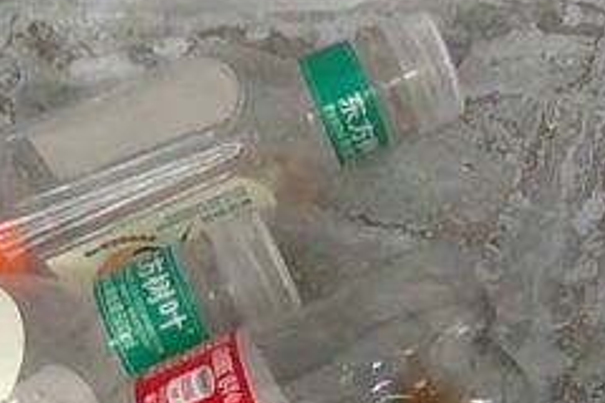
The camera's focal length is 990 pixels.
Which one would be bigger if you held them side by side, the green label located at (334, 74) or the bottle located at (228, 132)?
the bottle
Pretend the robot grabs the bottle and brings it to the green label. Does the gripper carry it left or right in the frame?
right
